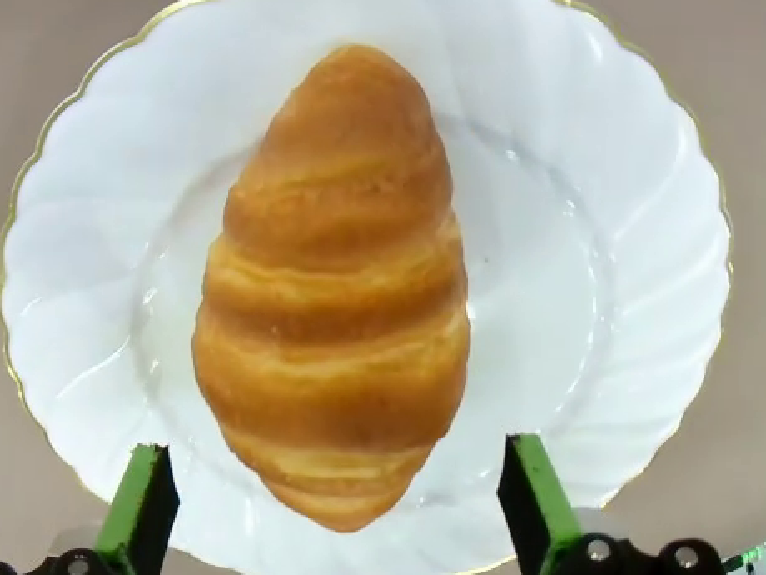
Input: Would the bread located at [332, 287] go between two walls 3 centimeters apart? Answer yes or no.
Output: no
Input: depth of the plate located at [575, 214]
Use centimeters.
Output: approximately 14.9 centimeters
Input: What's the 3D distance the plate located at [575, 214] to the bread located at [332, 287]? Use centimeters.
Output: approximately 7.3 centimeters
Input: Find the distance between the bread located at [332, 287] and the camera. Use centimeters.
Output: approximately 12.4 centimeters
